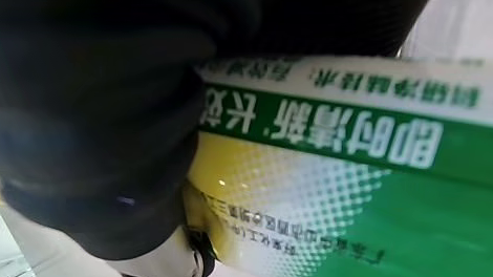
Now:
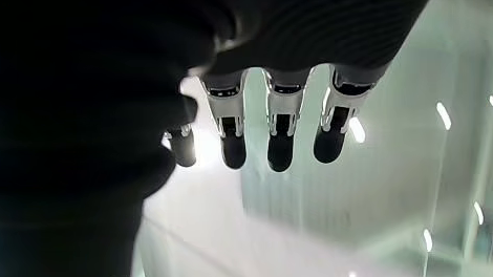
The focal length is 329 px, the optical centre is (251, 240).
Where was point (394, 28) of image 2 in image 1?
on the gripper
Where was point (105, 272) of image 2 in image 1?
on the gripper
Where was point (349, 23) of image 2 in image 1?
on the gripper
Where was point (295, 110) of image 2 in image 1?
moved
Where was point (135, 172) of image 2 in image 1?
on the gripper
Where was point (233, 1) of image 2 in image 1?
on the gripper
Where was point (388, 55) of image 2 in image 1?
on the gripper
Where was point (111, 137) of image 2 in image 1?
on the gripper
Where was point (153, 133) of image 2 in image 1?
on the gripper
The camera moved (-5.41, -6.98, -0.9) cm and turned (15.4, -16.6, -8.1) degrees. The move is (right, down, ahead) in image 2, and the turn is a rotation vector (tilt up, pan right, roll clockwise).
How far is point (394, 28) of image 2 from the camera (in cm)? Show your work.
Match in image 1: it moves with the camera, so can't triangulate
Depth by eye ≈ 8.2 cm
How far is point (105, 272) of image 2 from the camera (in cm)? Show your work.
Match in image 1: it moves with the camera, so can't triangulate
Depth by eye ≈ 6.7 cm
